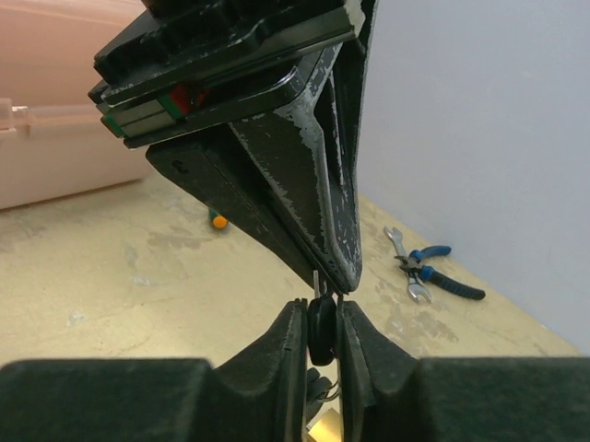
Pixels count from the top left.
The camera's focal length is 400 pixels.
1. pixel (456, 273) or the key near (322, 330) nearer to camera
The key near (322, 330)
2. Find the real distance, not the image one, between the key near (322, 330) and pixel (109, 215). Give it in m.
About 0.41 m
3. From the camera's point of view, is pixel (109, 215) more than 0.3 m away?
Yes
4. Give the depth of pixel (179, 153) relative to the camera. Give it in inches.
About 5 in
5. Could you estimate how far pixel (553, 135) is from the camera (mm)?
About 541 mm
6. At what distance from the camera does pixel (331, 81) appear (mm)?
About 112 mm
